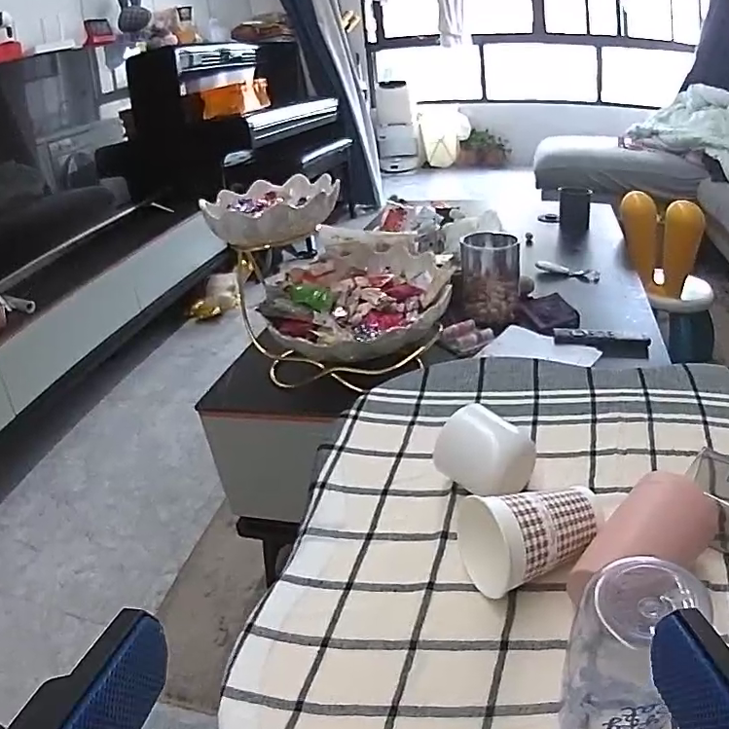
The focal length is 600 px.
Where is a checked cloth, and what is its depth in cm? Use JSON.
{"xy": [385, 701], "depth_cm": 35.3}
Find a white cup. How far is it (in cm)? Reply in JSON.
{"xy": [477, 450], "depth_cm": 47.0}
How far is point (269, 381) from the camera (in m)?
0.872
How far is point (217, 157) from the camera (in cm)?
217.3
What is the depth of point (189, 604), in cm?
104.7
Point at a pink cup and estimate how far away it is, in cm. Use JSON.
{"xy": [667, 516], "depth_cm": 37.7}
